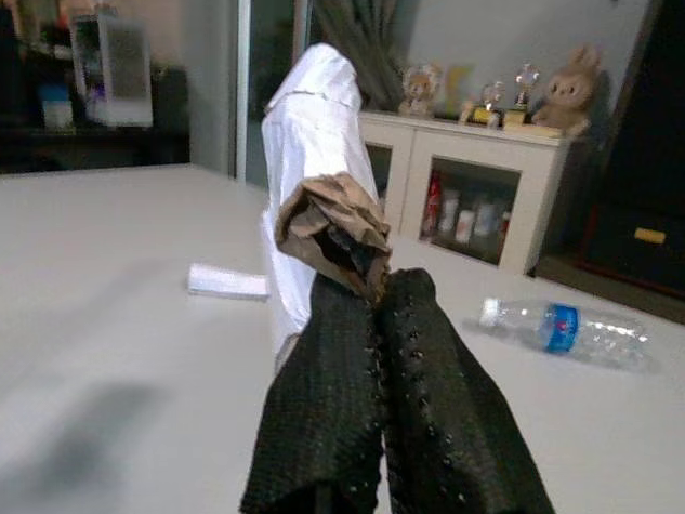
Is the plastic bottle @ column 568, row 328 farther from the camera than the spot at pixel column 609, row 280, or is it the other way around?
the spot at pixel column 609, row 280
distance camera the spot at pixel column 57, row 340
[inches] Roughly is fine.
14 in
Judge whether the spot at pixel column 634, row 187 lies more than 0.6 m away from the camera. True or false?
true
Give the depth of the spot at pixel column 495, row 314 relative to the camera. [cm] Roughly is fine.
45 cm
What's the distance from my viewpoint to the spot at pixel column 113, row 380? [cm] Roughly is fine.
32 cm
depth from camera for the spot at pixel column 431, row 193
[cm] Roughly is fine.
110 cm
